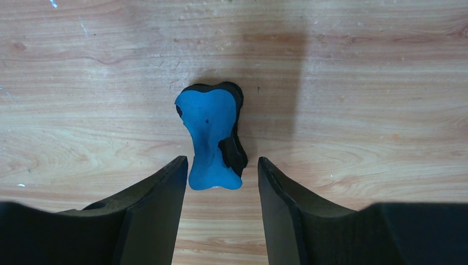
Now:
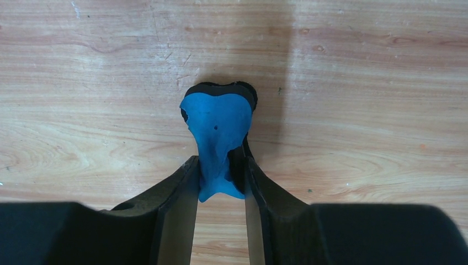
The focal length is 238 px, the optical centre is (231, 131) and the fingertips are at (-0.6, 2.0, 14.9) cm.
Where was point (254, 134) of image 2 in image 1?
[242, 131]
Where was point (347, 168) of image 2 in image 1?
[329, 160]
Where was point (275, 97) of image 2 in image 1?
[255, 95]
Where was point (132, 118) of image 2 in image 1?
[133, 120]
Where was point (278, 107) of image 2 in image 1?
[260, 104]
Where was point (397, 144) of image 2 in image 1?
[371, 135]
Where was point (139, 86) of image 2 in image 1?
[138, 91]
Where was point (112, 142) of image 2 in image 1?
[117, 143]
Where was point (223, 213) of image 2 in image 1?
[219, 209]
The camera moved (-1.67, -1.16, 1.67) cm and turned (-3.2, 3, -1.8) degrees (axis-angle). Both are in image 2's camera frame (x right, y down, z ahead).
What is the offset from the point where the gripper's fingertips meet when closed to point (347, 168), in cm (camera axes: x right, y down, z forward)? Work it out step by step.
In image 1: (329, 160)
Lens distortion: small
Without the rotation = (329, 160) rotated by (3.2, -3, 1.8) degrees = (314, 149)
Shift in x = 314 - 347 = -33 px
Pixels from centre = 314 - 231 = 83 px
Depth = (focal length × move right - pixels from centre × move ahead) / shift = (238 × (-1.67) - 83 × 1.67) / (-33) = (-397.46 - 138.61) / (-33) = -536.07 / (-33) = 16.2 cm
Right of the camera = (x - centre x) × depth / focal length = (347 - 231) × 16.2 / 238 = 7.9 cm
Down from the camera = (y - centre y) × depth / focal length = (168 - 131) × 16.2 / 238 = 2.5 cm
Offset = (right, down, depth) - fingertips = (7.9, 2.5, 16.2) - (-0.6, 2.0, 14.9) = (8.5, 0.5, 1.3) cm
Between the fingers? no
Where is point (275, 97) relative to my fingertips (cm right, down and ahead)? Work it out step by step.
In image 1: (255, 95)
Lens distortion: small
Without the rotation = (255, 95) rotated by (3.2, -3, 1.8) degrees = (244, 82)
Shift in x = 244 - 275 = -31 px
Pixels from centre = 244 - 231 = 13 px
Depth = (focal length × move right - pixels from centre × move ahead) / shift = (238 × (-1.67) - 13 × 1.67) / (-31) = (-397.46 - 21.71) / (-31) = -419.17 / (-31) = 13.5 cm
Right of the camera = (x - centre x) × depth / focal length = (275 - 231) × 13.5 / 238 = 2.5 cm
Down from the camera = (y - centre y) × depth / focal length = (97 - 131) × 13.5 / 238 = -1.9 cm
Offset = (right, down, depth) - fingertips = (2.5, -1.9, 13.5) - (-0.6, 2.0, 14.9) = (3.1, -3.9, -1.4) cm
Between the fingers? no
